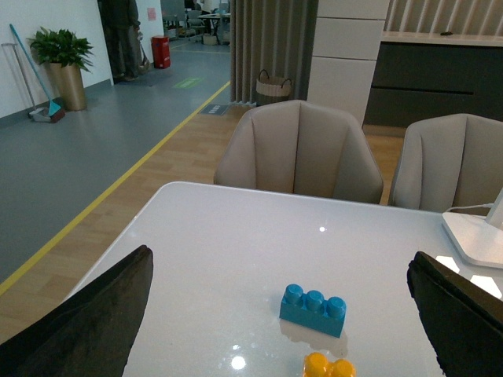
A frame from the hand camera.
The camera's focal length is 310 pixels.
(1) up or down in the cam view to aim at the blue brick
A) up
B) down
Solution: B) down
(2) Say whether the arm needs to shift left or right to align with the blue brick.
A) right
B) left
Solution: A) right
(3) Compute the distance along the gripper's forward axis from the finger tips to the blue brick.
A) 458 mm
B) 115 mm
C) 57 mm
D) 229 mm
Solution: D) 229 mm
